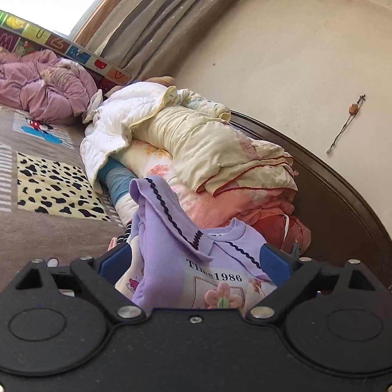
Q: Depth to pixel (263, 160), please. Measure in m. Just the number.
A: 0.645
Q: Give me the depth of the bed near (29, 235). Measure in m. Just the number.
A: 0.356
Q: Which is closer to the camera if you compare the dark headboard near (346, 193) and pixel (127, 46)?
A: dark headboard near (346, 193)
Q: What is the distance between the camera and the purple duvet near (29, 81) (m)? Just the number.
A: 0.794
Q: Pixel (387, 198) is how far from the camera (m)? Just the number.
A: 0.731
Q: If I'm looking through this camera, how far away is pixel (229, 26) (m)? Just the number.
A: 1.355
